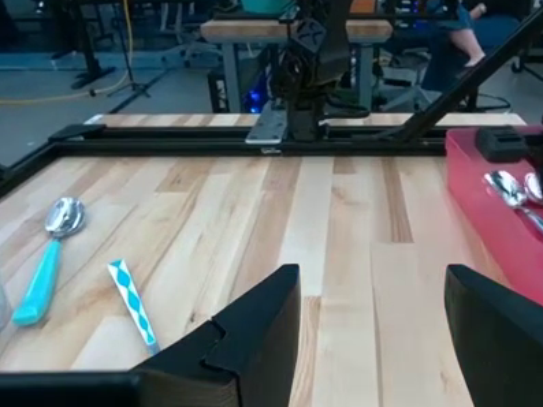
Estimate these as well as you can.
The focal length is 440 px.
Question: Does the point at 383,118 lie beyond 200 centimeters of the camera?
Answer: no

Question: Which is nearer to the camera, would you say: the point at 374,134 or the point at 88,282?
Answer: the point at 88,282

Question: I need the depth offset of the point at 160,22 relative to the point at 60,302, please.
Answer: approximately 440.0 centimeters

Question: Please verify whether the lens is less than 20 centimeters from the point at 266,294.
Answer: yes

Question: Would you say the point at 6,312 sits under 59 centimeters away from the camera?
Answer: yes

Question: Give an estimate of the distance between the point at 88,282 and the point at 374,134.
Answer: approximately 42.6 centimeters

Question: Give me the direct distance from the point at 383,118 to the point at 160,22.
Answer: approximately 461.2 centimeters

